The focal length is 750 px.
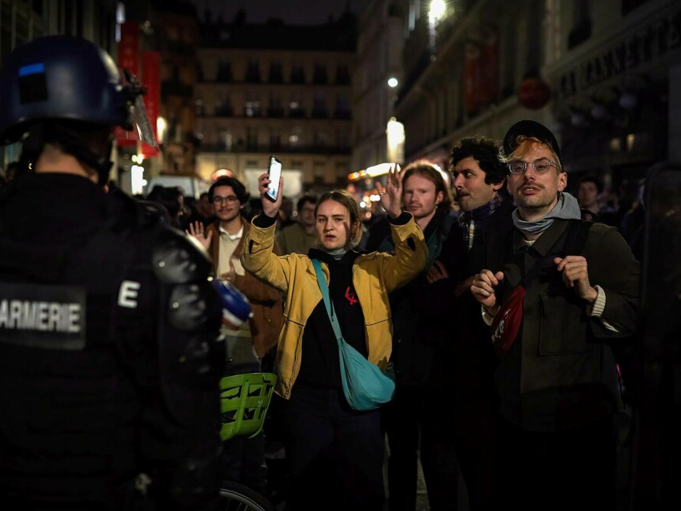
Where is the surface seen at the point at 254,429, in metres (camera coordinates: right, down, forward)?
(-0.40, 0.81, 3.44)

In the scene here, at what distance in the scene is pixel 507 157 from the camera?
3497mm

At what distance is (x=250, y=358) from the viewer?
17.2 ft

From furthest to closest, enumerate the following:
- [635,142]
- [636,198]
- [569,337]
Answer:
[635,142]
[636,198]
[569,337]

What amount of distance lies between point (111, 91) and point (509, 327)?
6.17 ft

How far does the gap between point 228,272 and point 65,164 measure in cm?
351

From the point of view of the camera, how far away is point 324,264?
4085mm

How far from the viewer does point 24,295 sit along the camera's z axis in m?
1.88

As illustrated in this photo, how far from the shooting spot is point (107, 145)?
2.14m

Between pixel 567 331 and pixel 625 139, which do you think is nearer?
pixel 567 331

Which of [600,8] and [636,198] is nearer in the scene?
[636,198]

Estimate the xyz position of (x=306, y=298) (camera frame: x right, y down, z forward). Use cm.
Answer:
(-18, 22, 394)

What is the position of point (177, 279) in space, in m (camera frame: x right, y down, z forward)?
(-0.41, 0.06, 1.86)

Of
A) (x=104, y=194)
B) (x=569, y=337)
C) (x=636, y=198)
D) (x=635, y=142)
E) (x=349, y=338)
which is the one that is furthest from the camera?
(x=635, y=142)

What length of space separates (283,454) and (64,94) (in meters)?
4.49

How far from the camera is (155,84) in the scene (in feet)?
101

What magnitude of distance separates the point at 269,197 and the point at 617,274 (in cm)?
177

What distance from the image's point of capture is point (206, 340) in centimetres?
191

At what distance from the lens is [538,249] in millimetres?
3239

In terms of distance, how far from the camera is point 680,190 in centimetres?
214

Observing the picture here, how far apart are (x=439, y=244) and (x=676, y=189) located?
8.39 ft

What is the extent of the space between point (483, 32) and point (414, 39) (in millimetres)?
21643

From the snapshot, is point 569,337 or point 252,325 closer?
point 569,337
